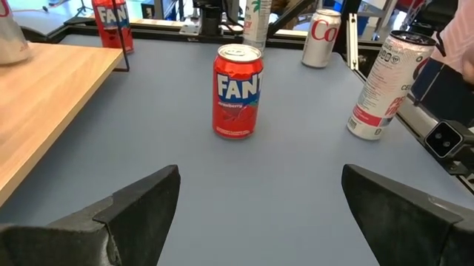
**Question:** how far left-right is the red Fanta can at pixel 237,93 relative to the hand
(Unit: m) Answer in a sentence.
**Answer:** The lateral shift required before the jaws line up with the red Fanta can at pixel 237,93 is 0.013m to the left.

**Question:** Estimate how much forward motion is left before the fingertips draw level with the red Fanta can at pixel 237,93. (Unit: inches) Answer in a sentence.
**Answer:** The axial distance from the jaws to the red Fanta can at pixel 237,93 is 8.7in.

